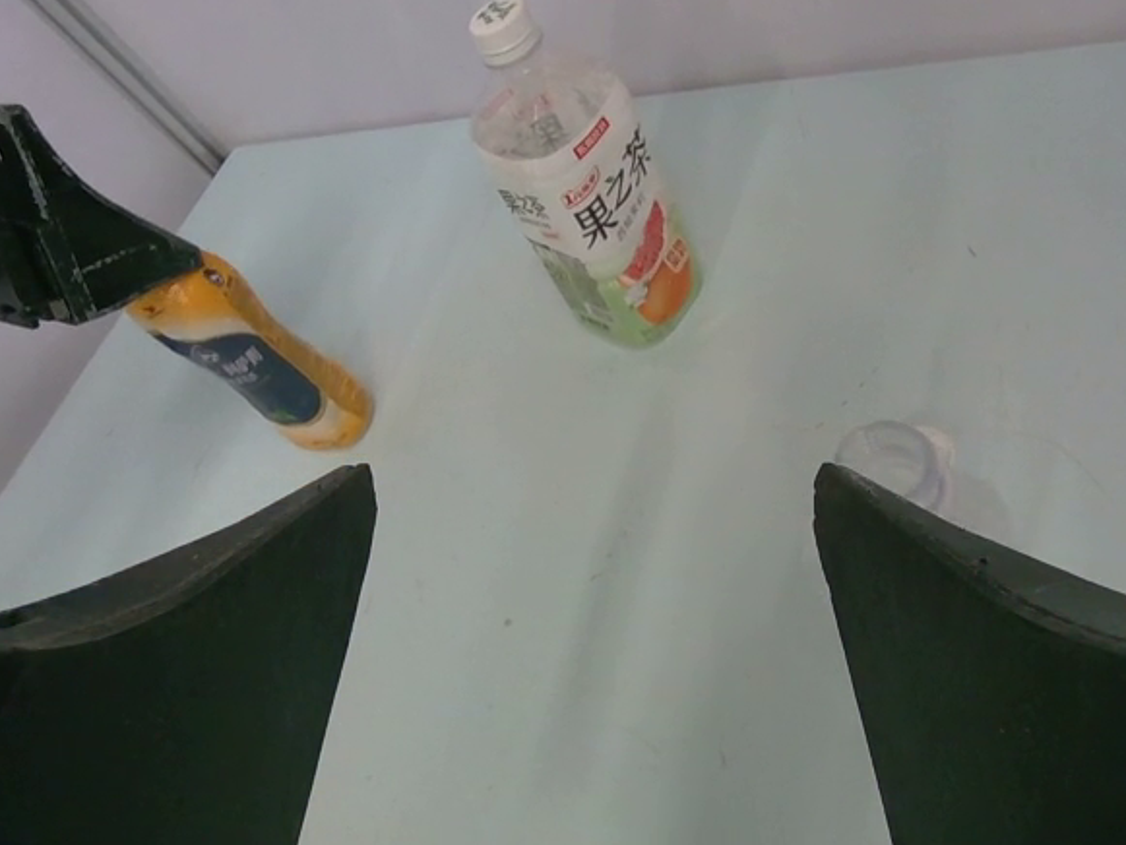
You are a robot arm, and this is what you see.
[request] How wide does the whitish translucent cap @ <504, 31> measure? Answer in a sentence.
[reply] The width across the whitish translucent cap @ <504, 31> works out to 2.8cm.
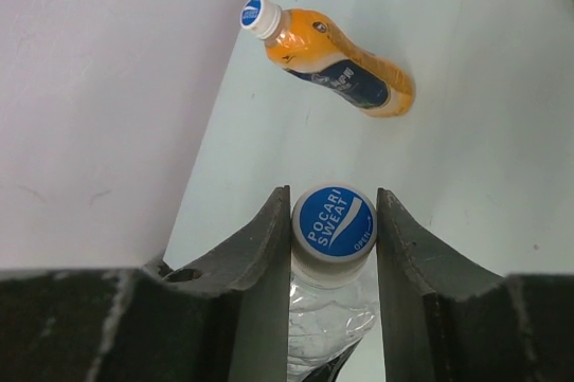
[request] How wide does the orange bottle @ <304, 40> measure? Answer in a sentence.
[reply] The width across the orange bottle @ <304, 40> works out to 5.2cm.
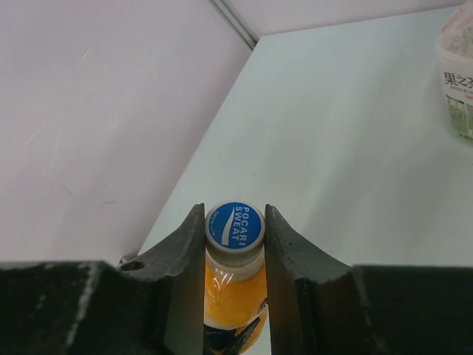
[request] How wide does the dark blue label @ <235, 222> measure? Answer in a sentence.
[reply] The width across the dark blue label @ <235, 222> works out to 2.4cm.
